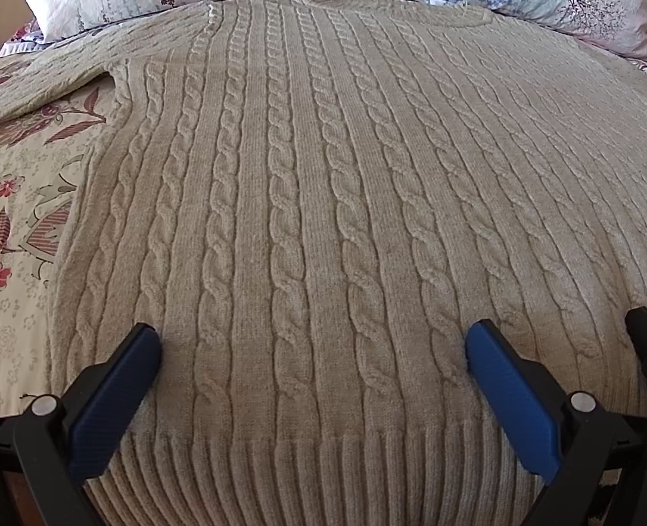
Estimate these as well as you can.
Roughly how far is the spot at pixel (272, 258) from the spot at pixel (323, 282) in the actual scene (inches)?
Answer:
0.8 inches
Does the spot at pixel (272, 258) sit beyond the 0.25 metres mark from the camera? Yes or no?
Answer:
no
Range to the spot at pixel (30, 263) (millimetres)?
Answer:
132 millimetres
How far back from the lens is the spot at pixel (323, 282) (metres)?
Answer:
0.124 metres
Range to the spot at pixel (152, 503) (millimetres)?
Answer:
83 millimetres
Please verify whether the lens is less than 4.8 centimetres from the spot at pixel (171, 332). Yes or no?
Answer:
no
